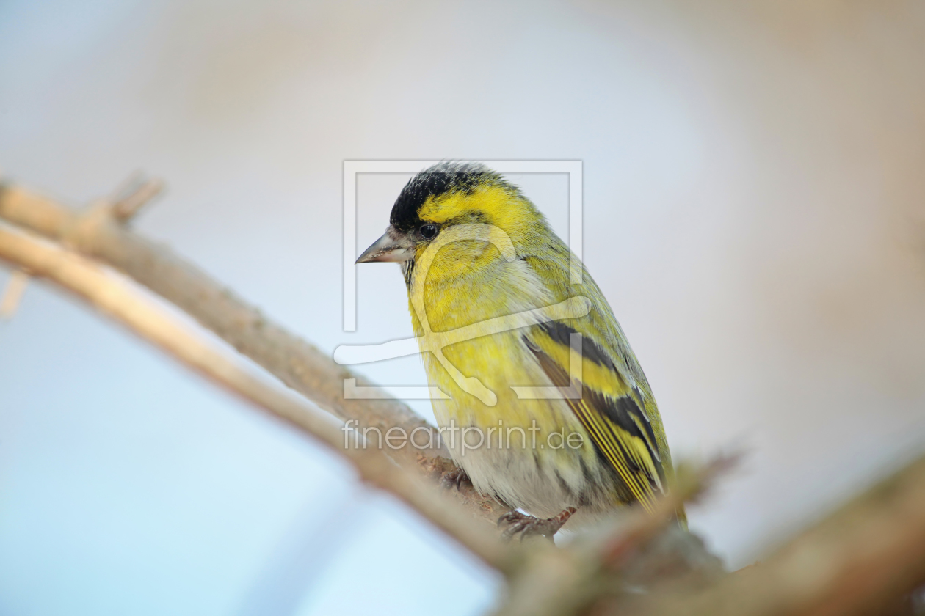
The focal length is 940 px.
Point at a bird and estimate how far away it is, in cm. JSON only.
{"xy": [523, 355], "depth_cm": 21.2}
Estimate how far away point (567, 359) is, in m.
0.216
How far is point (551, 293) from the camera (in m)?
0.225
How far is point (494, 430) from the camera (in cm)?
20.5
